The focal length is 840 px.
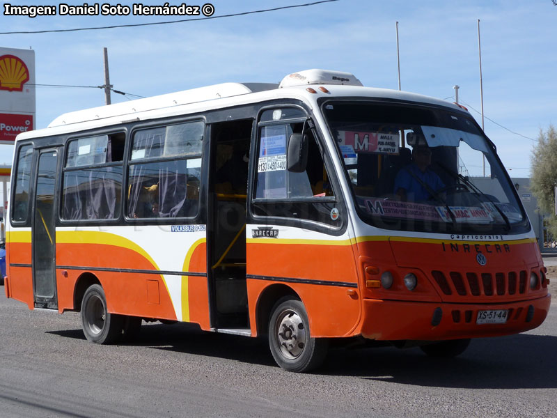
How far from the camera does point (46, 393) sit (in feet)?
25.1

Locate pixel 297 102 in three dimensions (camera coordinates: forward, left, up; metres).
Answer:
(8.54, -0.19, 1.08)

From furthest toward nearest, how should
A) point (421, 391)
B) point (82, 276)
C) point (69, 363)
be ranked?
point (82, 276)
point (69, 363)
point (421, 391)

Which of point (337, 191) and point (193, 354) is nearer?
point (337, 191)

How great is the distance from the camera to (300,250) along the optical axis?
8289mm

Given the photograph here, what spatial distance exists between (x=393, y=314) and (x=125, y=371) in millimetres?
3041

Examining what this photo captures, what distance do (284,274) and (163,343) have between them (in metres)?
3.57

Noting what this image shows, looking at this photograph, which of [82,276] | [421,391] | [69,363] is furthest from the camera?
[82,276]

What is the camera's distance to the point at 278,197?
8.65m

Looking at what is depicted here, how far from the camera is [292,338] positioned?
27.9 feet

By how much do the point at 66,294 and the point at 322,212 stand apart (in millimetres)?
5348

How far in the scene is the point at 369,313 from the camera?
7555 mm

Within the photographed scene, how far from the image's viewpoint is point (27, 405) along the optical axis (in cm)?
719

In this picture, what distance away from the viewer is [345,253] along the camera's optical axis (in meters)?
7.77

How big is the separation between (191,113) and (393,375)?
390 centimetres

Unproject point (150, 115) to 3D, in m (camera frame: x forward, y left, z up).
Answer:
(10.74, 1.64, 1.20)

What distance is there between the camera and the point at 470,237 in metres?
8.04

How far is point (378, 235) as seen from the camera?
7.68m

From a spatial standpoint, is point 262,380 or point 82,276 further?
point 82,276

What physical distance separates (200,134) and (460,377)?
404 centimetres

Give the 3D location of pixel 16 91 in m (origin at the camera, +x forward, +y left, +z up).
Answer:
(40.22, 12.54, 5.61)

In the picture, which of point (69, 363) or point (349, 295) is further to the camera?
point (69, 363)

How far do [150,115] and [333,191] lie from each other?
3.61 metres
